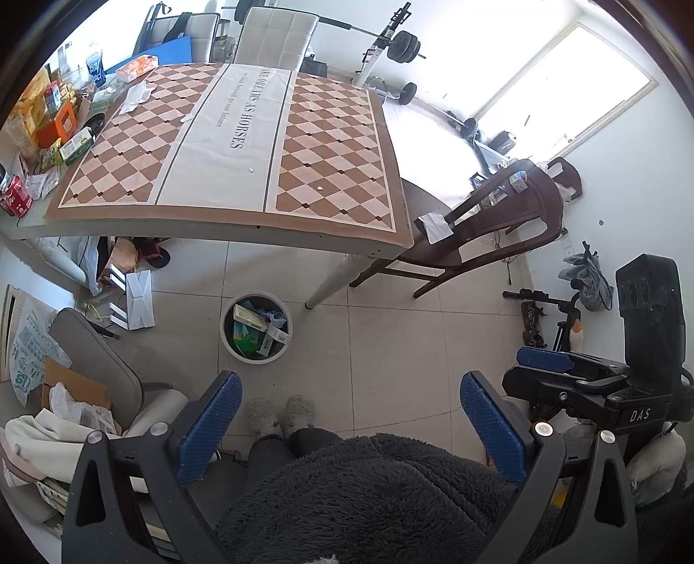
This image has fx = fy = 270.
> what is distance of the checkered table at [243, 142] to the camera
52.6 centimetres
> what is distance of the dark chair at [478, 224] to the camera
111.6 centimetres
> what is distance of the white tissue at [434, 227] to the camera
116.3 centimetres
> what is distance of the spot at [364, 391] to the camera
123.5 centimetres
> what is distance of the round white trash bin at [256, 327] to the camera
90.6 centimetres
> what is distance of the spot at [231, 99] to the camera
55.8 centimetres
